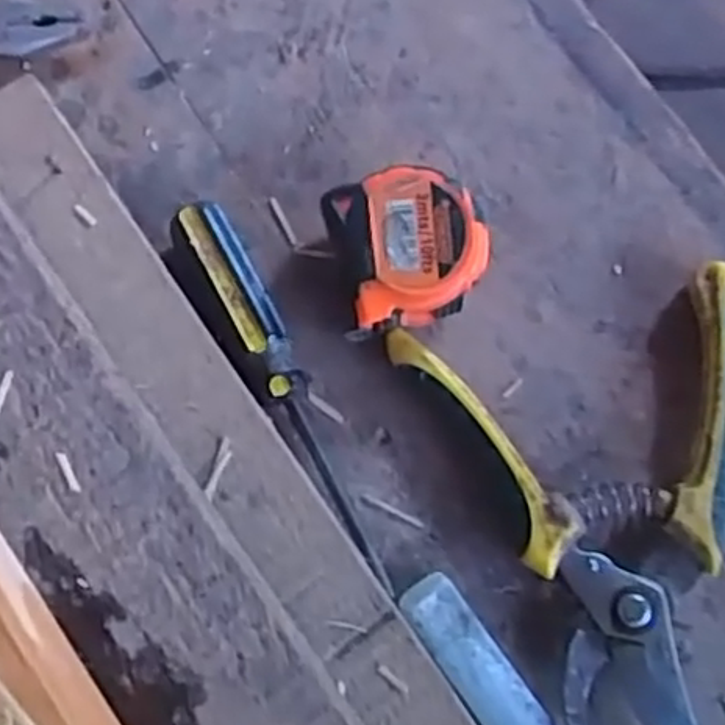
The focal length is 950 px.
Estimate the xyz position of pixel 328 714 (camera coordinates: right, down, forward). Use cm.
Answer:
(-1.0, 10.5, 28.3)

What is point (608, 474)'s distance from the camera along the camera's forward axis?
380mm

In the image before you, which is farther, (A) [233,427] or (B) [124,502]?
(A) [233,427]

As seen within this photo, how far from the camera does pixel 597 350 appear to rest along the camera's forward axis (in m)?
0.40

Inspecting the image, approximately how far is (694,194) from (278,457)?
0.693ft

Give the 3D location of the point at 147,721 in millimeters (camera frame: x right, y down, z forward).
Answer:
(-63, 106, 278)

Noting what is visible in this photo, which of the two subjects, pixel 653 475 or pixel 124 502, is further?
pixel 653 475

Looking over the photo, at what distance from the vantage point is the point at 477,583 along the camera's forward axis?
37.2 cm

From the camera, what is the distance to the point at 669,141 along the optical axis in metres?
0.42

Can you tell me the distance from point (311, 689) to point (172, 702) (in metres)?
0.04

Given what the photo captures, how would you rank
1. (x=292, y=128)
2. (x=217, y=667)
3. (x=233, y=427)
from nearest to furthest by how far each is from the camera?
(x=217, y=667) < (x=233, y=427) < (x=292, y=128)

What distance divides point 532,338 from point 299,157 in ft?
0.41

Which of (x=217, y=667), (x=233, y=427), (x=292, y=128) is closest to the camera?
(x=217, y=667)

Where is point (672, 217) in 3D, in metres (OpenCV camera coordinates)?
(0.131, -0.061, 0.407)

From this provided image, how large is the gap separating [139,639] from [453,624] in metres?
0.13

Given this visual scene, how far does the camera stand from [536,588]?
375 millimetres

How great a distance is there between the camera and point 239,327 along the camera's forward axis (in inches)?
14.69

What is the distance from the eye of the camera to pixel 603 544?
0.38 m

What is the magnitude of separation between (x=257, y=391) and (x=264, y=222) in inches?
3.11

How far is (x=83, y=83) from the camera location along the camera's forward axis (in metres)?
0.42

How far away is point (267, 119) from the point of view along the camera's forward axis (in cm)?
41.6

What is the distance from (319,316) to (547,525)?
0.12 meters

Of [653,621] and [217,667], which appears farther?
[653,621]
